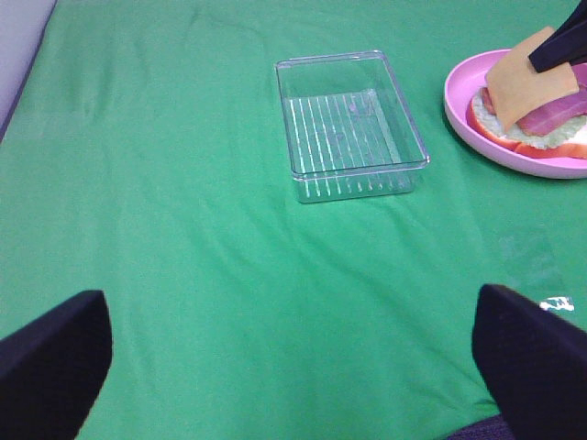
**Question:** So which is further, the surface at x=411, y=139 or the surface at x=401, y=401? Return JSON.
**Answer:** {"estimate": "surface at x=411, y=139"}

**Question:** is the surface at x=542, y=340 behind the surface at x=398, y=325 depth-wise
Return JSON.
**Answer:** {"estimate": false}

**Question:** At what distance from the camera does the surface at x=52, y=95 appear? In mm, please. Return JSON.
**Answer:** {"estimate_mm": 585}

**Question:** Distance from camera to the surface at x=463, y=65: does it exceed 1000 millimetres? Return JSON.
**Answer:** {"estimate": false}

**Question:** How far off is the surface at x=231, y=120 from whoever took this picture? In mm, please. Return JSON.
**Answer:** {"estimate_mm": 548}

